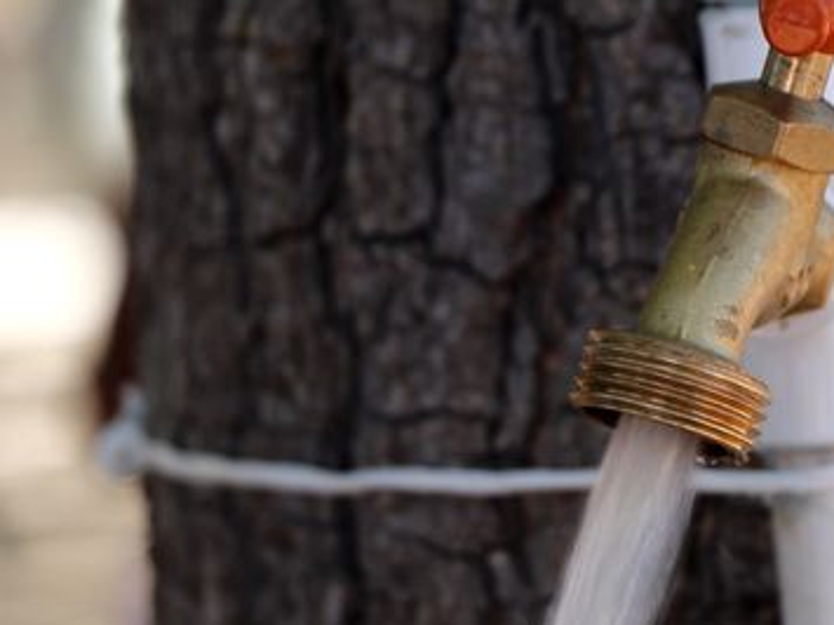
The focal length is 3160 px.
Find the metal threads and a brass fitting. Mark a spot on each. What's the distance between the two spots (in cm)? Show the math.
Metal threads: pixel (673, 391), depth ≈ 44.6 cm
Brass fitting: pixel (731, 259), depth ≈ 46.2 cm
Gap in the image plane ≈ 2.1 cm
Depth gap = 46.2 - 44.6 = 1.6 cm
Distance = √(gap in the image plane² + depth gap²) = √(2.1² + 1.6²) = 2.6 cm
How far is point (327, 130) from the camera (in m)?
0.57
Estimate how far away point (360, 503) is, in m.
0.57
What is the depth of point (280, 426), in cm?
58.0
